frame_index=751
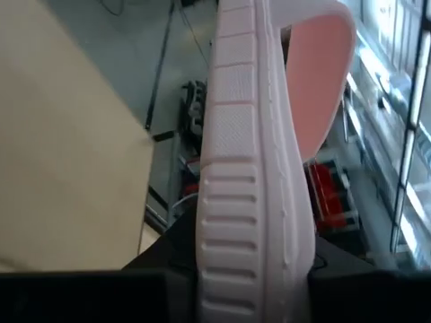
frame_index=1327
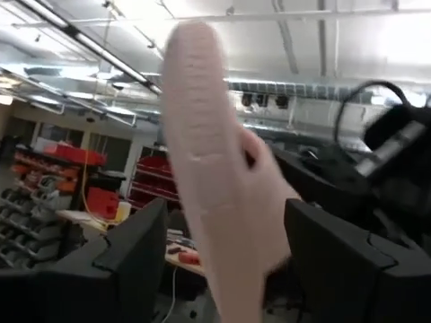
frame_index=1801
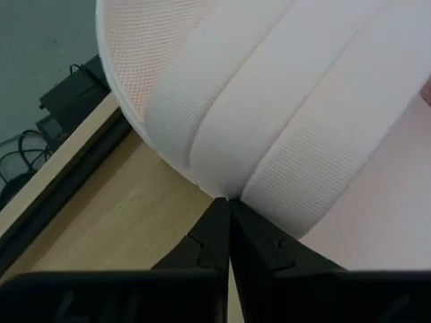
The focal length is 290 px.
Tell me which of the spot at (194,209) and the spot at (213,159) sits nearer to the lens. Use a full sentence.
Between the spot at (213,159) and the spot at (194,209), the nearer to the camera turns out to be the spot at (213,159).
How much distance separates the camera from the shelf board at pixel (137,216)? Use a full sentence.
The image puts the shelf board at pixel (137,216) at a depth of 0.9 feet.
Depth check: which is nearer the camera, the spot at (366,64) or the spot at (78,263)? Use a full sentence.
Between the spot at (366,64) and the spot at (78,263), the one more in the foreground is the spot at (366,64).
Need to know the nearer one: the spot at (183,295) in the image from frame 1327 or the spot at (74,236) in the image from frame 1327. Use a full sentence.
Comparing how far the spot at (183,295) in the image from frame 1327 and the spot at (74,236) in the image from frame 1327 are from the camera, the nearer is the spot at (183,295) in the image from frame 1327.
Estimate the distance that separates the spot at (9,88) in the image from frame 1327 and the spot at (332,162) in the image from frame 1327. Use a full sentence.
The actual distance between the spot at (9,88) in the image from frame 1327 and the spot at (332,162) in the image from frame 1327 is close to 21.0 feet.
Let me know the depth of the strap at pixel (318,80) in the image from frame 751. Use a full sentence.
Measured from the camera, the strap at pixel (318,80) in the image from frame 751 is 0.5 feet away.
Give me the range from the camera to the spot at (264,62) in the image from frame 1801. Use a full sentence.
The z-distance from the camera to the spot at (264,62) in the image from frame 1801 is 0.3 feet.
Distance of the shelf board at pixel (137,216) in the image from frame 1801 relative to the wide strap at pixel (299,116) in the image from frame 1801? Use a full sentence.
The real-world distance between the wide strap at pixel (299,116) in the image from frame 1801 and the shelf board at pixel (137,216) in the image from frame 1801 is approximately 0.7 feet.
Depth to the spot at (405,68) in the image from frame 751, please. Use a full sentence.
The estimated depth of the spot at (405,68) in the image from frame 751 from the camera is 13.7 feet.
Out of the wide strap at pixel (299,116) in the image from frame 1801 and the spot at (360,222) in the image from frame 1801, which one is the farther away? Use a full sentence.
Of the wide strap at pixel (299,116) in the image from frame 1801 and the spot at (360,222) in the image from frame 1801, the one sitting further away is the spot at (360,222) in the image from frame 1801.
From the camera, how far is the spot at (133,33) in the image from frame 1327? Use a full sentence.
By my estimate, the spot at (133,33) in the image from frame 1327 is 12.4 feet from the camera.
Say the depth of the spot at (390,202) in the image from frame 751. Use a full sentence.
The spot at (390,202) in the image from frame 751 is at a depth of 15.1 feet.
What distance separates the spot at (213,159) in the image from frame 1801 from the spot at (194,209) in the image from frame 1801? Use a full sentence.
distance from the spot at (213,159) in the image from frame 1801 to the spot at (194,209) in the image from frame 1801 is roughly 0.6 feet
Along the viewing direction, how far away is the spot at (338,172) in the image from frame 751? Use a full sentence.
The range from the camera to the spot at (338,172) in the image from frame 751 is 16.5 feet.
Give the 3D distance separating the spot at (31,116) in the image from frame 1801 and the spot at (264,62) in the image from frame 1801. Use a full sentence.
The segment joining the spot at (31,116) in the image from frame 1801 and the spot at (264,62) in the image from frame 1801 has a length of 4.1 feet.
